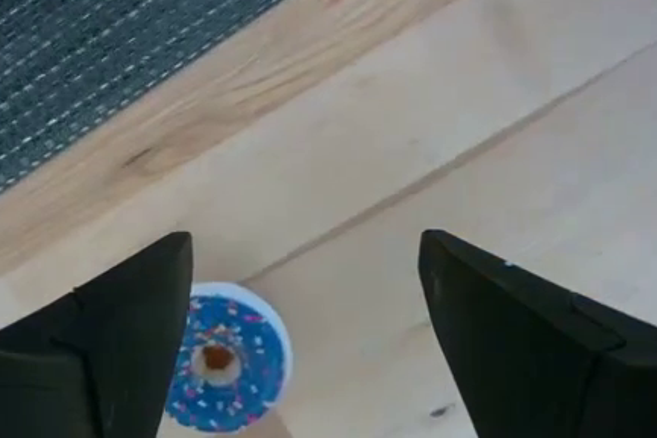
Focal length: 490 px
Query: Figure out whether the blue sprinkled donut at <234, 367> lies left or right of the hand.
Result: I'd say left.
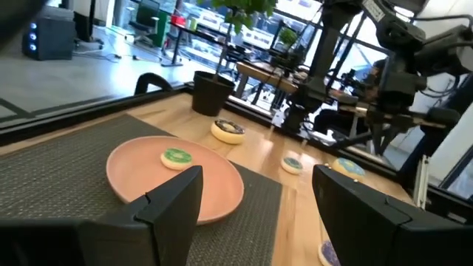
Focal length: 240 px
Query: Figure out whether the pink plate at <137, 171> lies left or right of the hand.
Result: I'd say left.
